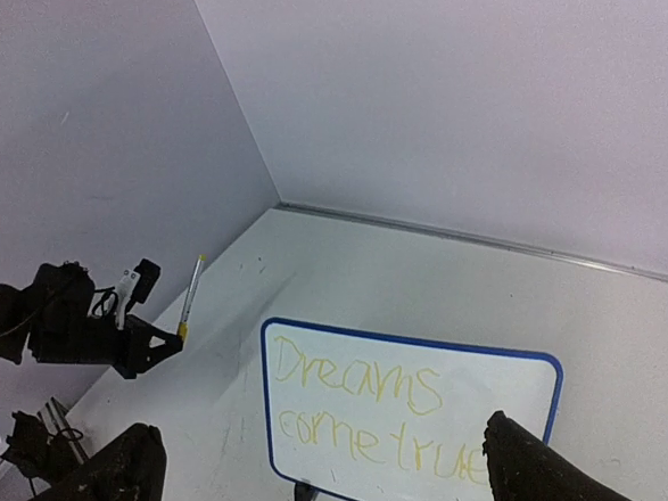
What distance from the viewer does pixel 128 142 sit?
2.256 ft

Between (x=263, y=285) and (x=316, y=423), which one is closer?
(x=316, y=423)

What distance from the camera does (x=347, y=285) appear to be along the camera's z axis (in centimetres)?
70.6

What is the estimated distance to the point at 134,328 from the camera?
0.435 meters

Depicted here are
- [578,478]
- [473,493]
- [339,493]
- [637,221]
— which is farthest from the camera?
[637,221]

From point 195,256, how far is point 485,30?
2.459 ft

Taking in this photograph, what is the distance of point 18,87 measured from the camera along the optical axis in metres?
0.485

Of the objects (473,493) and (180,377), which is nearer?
(473,493)

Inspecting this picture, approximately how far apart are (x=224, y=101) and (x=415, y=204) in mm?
493

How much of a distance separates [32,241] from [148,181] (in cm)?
27.2

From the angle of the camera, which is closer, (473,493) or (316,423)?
(473,493)

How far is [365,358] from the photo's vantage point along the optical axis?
35.7 cm

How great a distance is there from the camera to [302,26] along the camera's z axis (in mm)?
620

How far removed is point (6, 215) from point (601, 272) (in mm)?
1021

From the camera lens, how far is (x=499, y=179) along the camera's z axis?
612 mm

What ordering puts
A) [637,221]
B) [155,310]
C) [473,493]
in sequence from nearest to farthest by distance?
1. [473,493]
2. [637,221]
3. [155,310]

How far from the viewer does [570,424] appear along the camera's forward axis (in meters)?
0.391

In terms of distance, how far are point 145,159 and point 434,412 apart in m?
0.706

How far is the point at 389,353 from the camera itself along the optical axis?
34.5 cm

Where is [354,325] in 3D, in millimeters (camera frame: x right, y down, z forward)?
(33, 120, 626)

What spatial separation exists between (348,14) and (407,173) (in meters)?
0.314

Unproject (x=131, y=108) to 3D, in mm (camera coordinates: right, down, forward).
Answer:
(-400, -283, 673)

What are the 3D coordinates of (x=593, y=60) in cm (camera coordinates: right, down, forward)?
(33.4, -24.2, 38.6)
